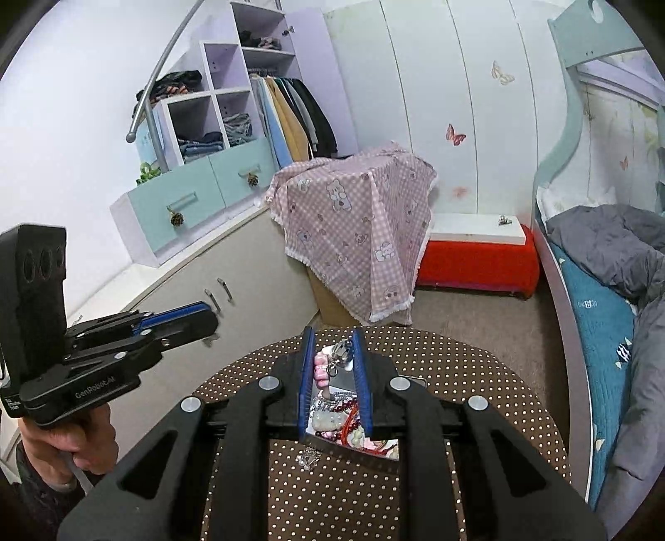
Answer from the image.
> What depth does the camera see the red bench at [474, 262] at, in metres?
1.208 metres
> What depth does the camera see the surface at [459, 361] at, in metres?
0.300 metres
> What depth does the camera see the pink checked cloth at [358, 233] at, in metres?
0.986 metres
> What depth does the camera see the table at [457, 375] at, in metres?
0.286 metres
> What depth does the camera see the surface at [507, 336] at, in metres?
1.031 metres
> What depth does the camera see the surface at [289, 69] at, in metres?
1.245 metres
